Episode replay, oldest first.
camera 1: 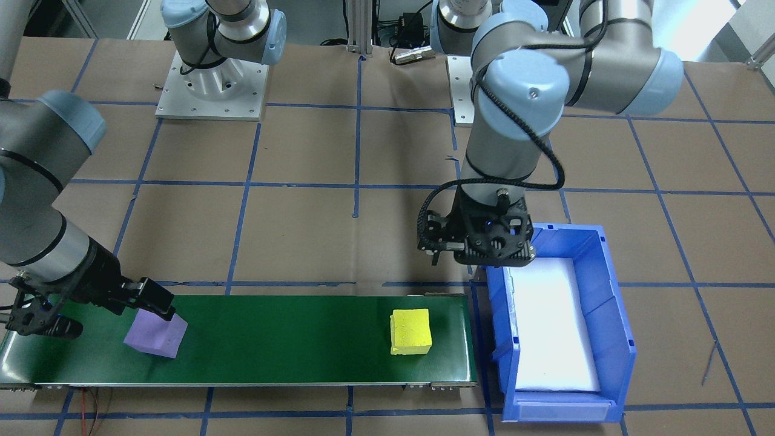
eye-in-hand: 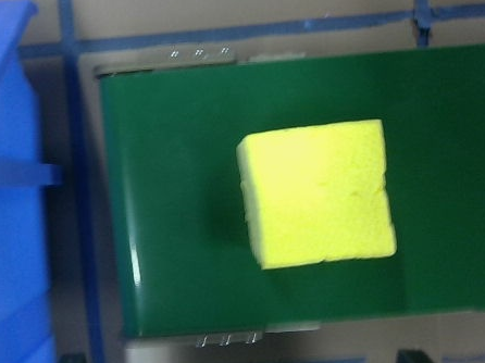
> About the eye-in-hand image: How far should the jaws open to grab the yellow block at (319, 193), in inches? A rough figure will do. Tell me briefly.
Somewhere near 3 inches.
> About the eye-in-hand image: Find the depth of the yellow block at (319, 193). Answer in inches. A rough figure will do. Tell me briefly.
Depth: 10 inches.
